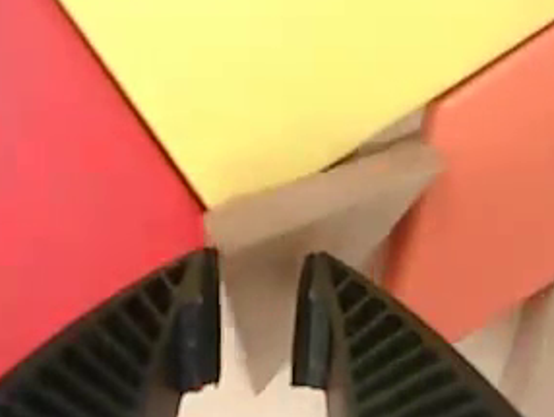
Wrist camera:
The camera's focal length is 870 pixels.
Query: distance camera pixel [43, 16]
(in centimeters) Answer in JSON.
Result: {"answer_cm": 12.0}
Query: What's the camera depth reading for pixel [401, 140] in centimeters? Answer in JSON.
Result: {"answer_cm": 13.1}
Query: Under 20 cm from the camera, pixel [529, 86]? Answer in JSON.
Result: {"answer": true}
